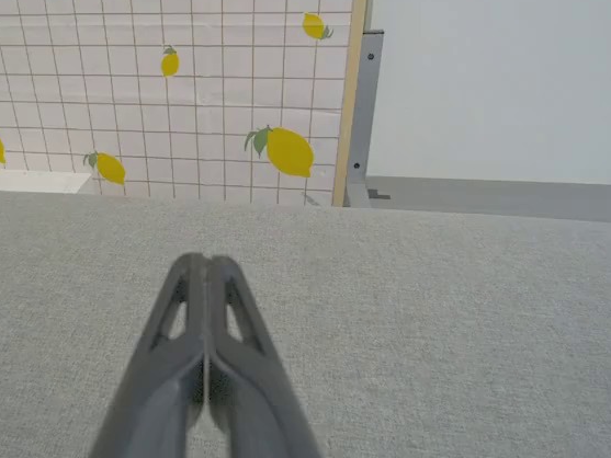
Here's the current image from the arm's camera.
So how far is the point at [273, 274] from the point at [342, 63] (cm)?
Taking depth into account, the point at [273, 274] and the point at [342, 63] are 59.8 centimeters apart.
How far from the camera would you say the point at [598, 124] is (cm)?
The point at [598, 124] is at a depth of 111.6 centimeters.
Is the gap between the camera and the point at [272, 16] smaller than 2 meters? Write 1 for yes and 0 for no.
1
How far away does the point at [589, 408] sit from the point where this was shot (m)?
The point at [589, 408] lies at roughly 0.276 meters from the camera.
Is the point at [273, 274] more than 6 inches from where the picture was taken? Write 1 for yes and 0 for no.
1
